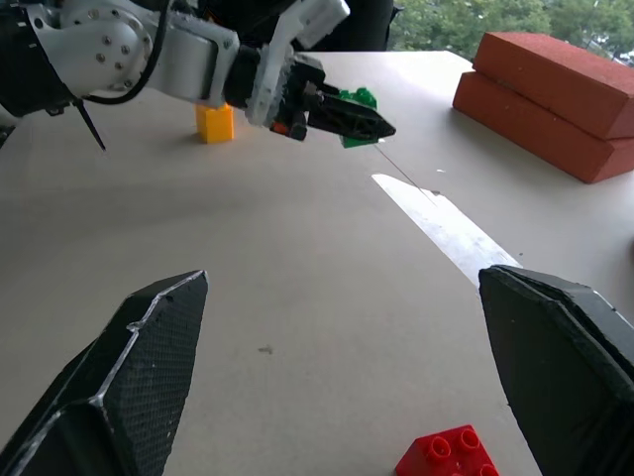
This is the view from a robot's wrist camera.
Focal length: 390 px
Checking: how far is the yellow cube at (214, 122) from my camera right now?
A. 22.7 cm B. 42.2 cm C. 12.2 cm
B
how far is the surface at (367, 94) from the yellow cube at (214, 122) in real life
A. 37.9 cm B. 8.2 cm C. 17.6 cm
C
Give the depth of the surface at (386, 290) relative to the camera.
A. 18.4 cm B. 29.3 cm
B
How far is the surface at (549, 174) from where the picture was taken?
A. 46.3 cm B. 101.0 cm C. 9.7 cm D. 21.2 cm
A
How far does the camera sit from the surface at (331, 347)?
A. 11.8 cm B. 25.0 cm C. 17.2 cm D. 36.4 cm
B
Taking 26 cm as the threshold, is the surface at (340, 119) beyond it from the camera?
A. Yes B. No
A
